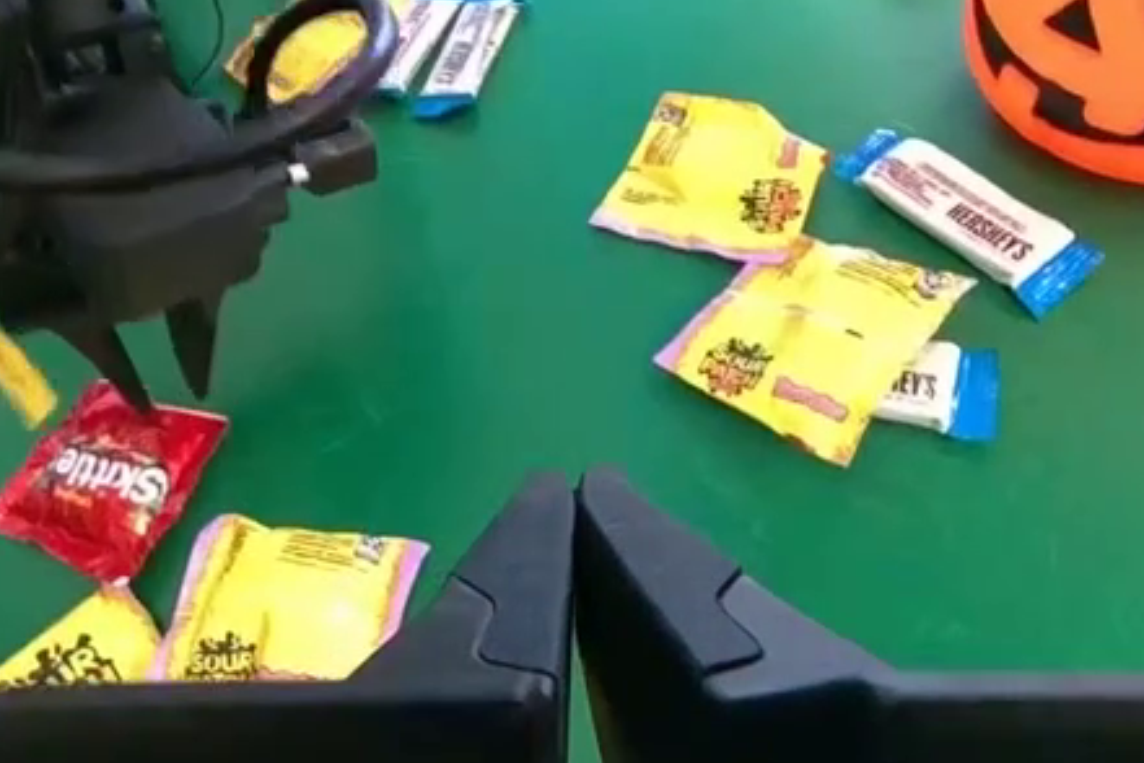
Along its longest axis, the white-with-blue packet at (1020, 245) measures four inches.
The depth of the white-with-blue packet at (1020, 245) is twelve inches.
